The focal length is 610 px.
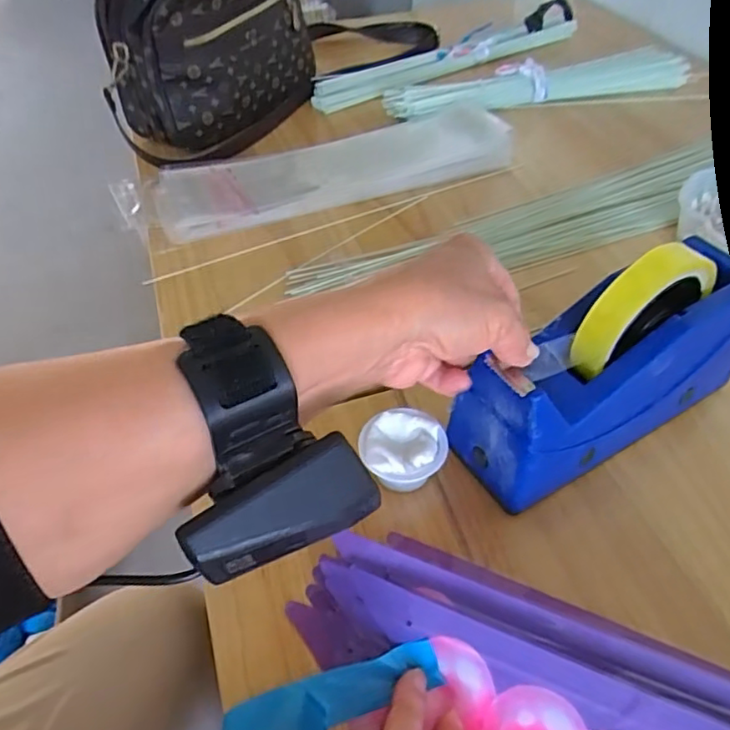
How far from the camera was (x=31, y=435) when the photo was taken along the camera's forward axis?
195 mm

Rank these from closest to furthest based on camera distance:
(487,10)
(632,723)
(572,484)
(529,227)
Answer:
(632,723), (572,484), (529,227), (487,10)

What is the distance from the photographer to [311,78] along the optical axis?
78.5cm

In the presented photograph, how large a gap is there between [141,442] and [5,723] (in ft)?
0.706

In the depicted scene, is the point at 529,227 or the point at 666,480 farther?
the point at 529,227

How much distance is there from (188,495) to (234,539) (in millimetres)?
26

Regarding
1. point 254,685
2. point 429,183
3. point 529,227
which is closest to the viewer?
point 254,685

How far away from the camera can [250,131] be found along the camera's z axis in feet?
2.364

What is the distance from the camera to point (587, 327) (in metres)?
0.349

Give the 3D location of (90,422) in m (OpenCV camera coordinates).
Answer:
(-0.090, 0.019, 0.203)

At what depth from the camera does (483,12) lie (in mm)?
978

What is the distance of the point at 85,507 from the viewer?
0.655 feet

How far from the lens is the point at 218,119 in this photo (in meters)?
0.689

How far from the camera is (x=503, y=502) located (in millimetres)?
372

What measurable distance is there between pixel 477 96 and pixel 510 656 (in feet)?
2.071

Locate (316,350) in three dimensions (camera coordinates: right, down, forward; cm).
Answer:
(-1.9, -0.6, 24.1)

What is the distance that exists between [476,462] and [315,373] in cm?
17.5

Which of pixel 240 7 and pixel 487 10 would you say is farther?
pixel 487 10

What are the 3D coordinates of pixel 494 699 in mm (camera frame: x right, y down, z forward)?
(63, 162, 298)

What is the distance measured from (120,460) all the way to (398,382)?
0.422 ft

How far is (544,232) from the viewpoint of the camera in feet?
1.884

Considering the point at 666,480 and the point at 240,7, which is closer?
the point at 666,480

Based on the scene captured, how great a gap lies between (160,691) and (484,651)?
0.181m
